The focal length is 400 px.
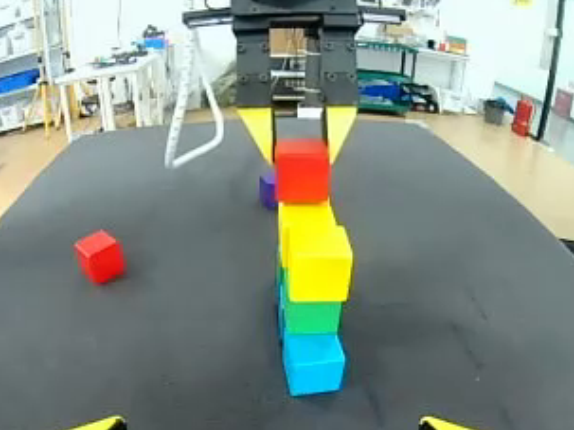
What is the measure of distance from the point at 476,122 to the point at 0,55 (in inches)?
218.22

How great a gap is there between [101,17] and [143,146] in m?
4.11

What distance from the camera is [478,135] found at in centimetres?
382.0

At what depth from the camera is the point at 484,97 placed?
4699mm

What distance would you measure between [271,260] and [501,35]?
5.46 meters

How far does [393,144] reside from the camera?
25.31 inches

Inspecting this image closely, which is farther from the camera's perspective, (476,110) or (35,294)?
(476,110)

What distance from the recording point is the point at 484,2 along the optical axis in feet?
13.56

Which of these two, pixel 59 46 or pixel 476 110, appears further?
pixel 476 110

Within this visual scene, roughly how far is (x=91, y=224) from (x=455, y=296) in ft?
1.20

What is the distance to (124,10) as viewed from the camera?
144.80 inches

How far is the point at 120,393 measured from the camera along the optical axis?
0.695ft

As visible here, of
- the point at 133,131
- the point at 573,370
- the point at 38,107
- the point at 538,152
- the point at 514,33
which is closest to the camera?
the point at 573,370

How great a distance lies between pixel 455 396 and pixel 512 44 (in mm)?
5486

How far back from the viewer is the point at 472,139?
3635mm

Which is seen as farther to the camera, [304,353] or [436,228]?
[436,228]

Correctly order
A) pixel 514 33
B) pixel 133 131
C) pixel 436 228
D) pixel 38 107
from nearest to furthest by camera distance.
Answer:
pixel 436 228
pixel 133 131
pixel 38 107
pixel 514 33

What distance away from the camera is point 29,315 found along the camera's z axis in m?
0.27

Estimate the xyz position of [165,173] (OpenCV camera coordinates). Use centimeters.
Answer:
(-15.9, -5.8, 51.1)

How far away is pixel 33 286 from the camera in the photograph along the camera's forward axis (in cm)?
29.9

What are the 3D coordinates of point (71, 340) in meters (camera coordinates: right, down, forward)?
(-0.157, 0.084, 0.248)

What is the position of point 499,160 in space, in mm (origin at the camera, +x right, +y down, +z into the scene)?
(1864, -553, 3188)

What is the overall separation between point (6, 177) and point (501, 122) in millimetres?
5271
